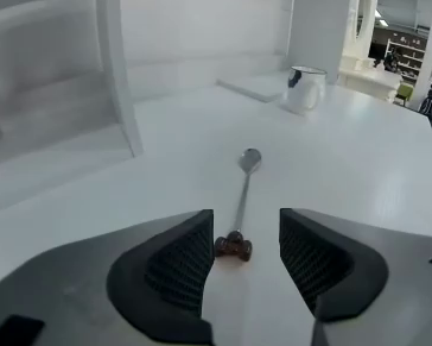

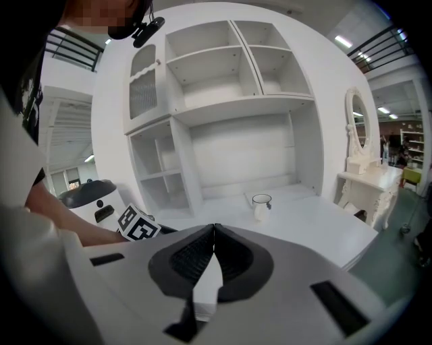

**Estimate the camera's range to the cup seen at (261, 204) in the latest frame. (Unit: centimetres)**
I'd say 35.0 cm.

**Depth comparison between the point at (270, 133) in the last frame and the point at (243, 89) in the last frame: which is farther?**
Farther: the point at (270, 133) in the last frame

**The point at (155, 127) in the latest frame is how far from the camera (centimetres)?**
Its depth is about 42.4 cm.

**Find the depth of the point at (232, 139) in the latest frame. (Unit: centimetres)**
About 63.0 cm.

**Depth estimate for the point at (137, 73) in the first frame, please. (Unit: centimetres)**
Roughly 36.0 cm.

